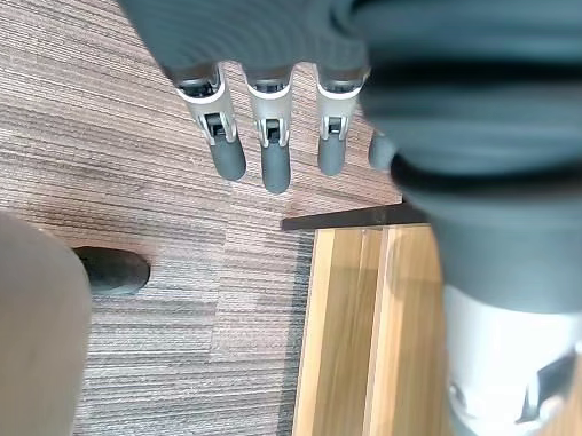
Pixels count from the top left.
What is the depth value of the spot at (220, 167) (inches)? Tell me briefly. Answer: 7.0 in or so.
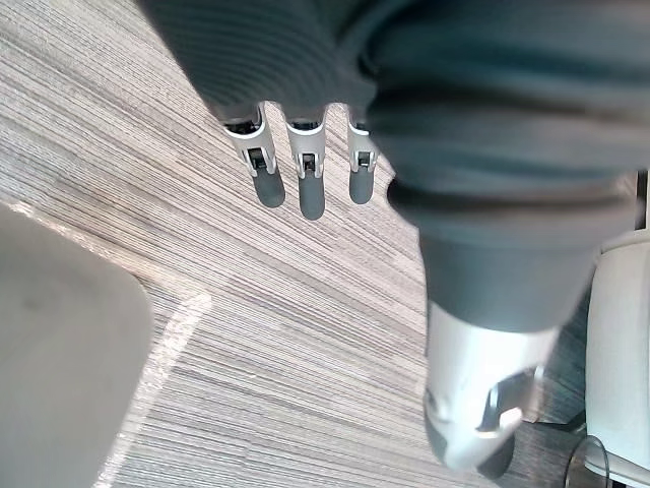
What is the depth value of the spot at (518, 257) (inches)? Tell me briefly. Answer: 2.2 in or so.
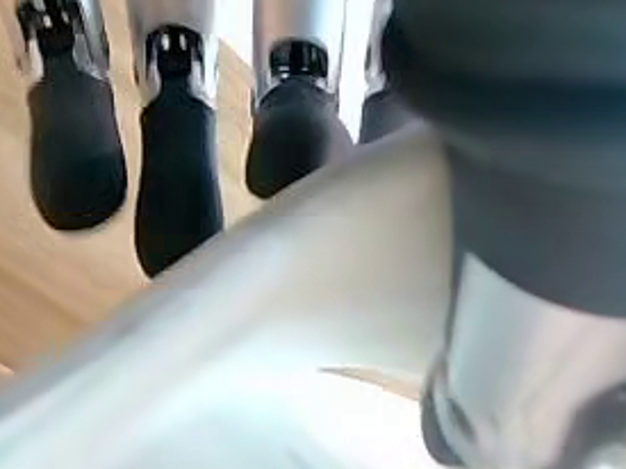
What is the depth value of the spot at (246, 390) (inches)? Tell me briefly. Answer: 3.8 in or so.
